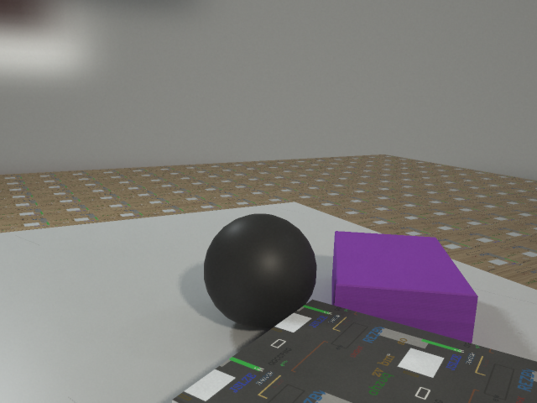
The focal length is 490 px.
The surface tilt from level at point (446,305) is 90°.
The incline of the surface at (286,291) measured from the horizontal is 90°.
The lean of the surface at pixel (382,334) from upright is 90°.
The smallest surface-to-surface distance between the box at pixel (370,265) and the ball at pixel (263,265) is 1.1 cm.
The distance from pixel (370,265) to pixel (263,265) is 7.3 cm.
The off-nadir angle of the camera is 77°.
